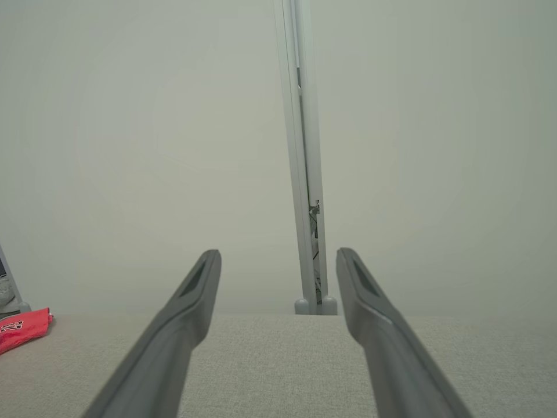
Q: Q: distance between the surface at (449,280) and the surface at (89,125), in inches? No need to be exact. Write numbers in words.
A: thirty-eight inches
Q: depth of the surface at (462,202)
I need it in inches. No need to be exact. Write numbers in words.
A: twenty-five inches
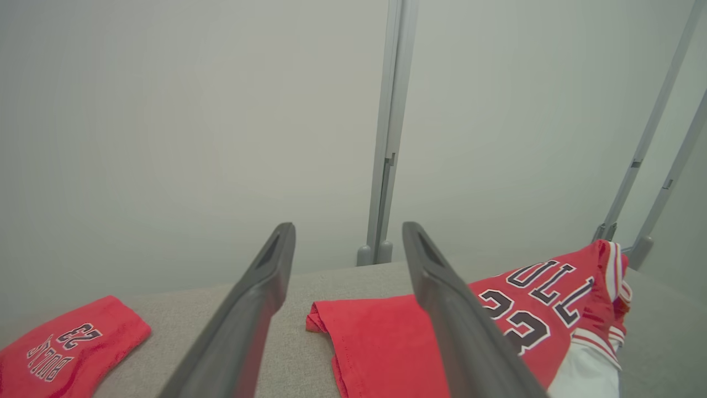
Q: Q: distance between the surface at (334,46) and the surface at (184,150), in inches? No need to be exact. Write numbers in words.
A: fourteen inches
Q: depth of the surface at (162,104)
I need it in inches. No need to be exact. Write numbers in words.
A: nineteen inches
